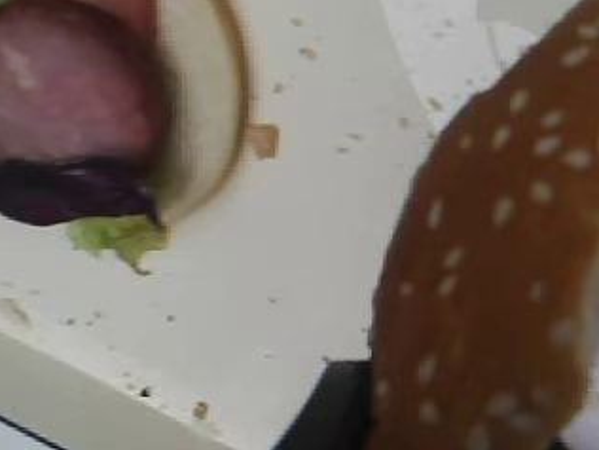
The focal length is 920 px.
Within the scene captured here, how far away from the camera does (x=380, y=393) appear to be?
90mm

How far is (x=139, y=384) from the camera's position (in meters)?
0.32

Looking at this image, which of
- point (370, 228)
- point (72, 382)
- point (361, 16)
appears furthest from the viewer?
point (72, 382)

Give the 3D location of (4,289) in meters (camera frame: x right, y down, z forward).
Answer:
(-0.095, 0.021, 0.322)

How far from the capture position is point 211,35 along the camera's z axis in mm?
246

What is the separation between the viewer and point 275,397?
0.30 metres

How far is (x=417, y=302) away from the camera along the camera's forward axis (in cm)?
8.6

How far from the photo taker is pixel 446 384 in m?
0.08

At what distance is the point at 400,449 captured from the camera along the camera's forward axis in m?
0.09

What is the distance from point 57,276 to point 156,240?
4.1cm

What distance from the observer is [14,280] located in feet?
1.04

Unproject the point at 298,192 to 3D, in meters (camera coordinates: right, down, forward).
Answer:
(0.000, -0.009, 0.267)

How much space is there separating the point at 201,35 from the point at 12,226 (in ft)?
0.34

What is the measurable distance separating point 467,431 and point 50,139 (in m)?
0.19

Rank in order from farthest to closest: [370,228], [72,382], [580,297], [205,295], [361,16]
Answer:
1. [72,382]
2. [205,295]
3. [370,228]
4. [361,16]
5. [580,297]

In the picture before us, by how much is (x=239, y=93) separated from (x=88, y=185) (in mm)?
46

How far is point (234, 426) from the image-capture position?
30.9 cm

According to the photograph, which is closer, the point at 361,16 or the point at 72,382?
the point at 361,16

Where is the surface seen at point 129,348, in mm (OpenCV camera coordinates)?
(-54, 39, 312)

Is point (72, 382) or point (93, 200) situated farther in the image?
point (72, 382)

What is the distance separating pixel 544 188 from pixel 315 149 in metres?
0.18

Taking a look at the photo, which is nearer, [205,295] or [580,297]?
[580,297]

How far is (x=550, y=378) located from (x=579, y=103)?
25 millimetres
